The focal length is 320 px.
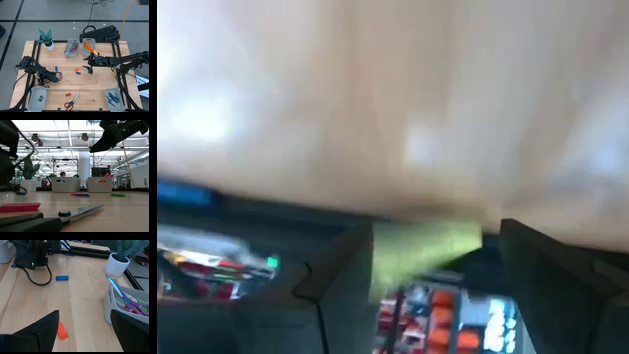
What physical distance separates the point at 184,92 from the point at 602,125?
95 millimetres

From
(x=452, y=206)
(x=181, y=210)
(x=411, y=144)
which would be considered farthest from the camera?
(x=181, y=210)

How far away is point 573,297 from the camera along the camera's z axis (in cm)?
6.5

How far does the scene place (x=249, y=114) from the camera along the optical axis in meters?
0.083

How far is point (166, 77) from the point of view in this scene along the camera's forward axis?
0.246 feet

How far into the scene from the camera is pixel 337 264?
0.240 feet

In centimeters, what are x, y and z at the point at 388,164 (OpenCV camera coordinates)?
(-0.1, -0.4, 9.5)

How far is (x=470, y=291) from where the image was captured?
138 millimetres

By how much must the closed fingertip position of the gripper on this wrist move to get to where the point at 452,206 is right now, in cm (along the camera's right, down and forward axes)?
(0.6, -0.9, 0.5)

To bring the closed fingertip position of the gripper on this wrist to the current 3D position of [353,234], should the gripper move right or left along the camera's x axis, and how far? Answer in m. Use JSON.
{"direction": "left", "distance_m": 0.027}

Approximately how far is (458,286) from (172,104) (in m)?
0.122

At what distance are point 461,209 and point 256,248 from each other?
0.086 m

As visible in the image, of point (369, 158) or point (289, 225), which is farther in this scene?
point (289, 225)

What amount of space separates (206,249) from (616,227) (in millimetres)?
170

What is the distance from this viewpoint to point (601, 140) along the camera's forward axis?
66 millimetres

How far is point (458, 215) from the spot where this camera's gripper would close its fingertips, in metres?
0.015

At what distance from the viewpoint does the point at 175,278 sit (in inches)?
6.04

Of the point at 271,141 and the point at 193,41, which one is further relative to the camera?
the point at 271,141

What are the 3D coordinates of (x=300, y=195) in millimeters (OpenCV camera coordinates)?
(-38, 8, 133)

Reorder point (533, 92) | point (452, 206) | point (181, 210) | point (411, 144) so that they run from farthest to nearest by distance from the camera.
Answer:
point (181, 210) → point (452, 206) → point (411, 144) → point (533, 92)

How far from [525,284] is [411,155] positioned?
0.048 meters

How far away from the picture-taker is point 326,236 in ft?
0.452

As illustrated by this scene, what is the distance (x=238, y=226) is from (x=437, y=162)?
0.315ft

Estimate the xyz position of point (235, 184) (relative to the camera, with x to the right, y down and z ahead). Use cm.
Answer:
(-6.4, 0.3, 13.2)

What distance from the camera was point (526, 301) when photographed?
8.6 centimetres

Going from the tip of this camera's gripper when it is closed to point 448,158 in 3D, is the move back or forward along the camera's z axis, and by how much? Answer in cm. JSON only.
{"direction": "back", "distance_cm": 2.4}

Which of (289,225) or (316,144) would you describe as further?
(289,225)
